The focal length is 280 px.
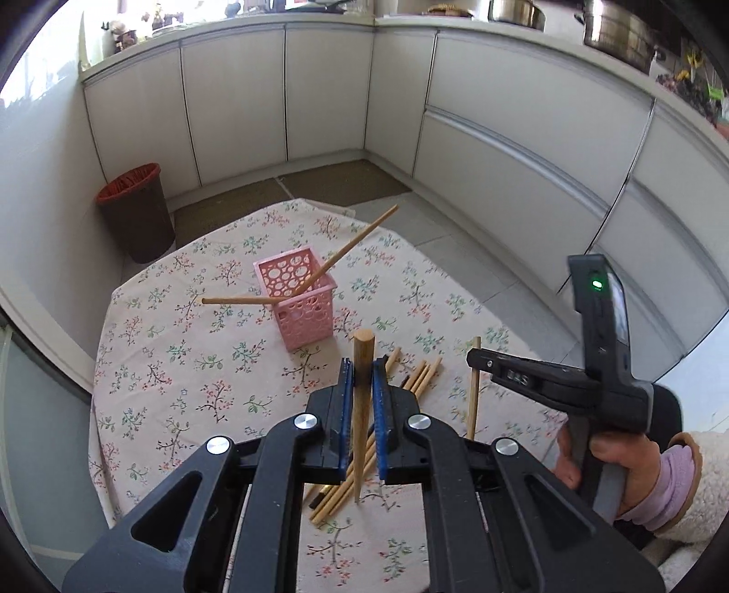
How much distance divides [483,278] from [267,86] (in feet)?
3.586

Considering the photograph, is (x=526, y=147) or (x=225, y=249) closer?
(x=225, y=249)

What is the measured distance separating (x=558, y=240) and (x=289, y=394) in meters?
0.778

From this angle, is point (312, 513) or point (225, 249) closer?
point (312, 513)

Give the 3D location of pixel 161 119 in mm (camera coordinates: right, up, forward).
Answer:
(-757, 663, 684)

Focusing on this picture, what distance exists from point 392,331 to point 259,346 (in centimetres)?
18.5

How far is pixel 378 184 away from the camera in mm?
1218

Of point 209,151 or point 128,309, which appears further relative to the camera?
point 209,151

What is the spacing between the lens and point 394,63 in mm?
859

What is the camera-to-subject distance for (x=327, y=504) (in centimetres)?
23.5

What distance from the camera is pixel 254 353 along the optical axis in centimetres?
35.1

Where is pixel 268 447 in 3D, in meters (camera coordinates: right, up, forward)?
(-0.026, -0.041, 0.065)

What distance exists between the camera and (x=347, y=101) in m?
1.065

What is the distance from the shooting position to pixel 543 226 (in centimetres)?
68.4

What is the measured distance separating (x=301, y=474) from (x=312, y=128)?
132.3cm

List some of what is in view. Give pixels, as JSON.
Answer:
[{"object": "counter", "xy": [235, 30]}]

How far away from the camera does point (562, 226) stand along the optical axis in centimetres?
62.8

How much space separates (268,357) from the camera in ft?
1.148
